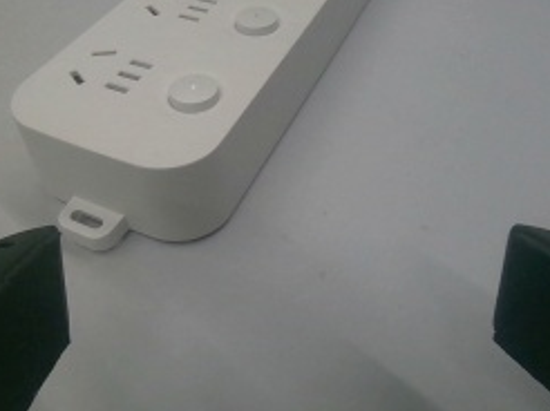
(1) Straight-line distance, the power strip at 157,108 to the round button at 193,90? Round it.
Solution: 1 cm
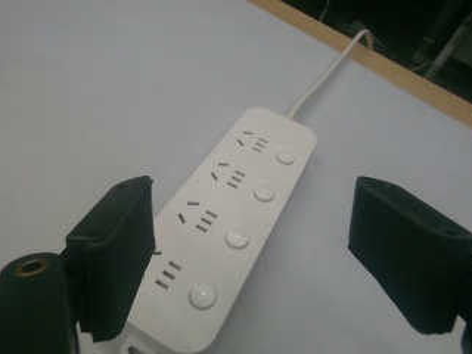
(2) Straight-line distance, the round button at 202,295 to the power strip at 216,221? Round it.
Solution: 5 cm
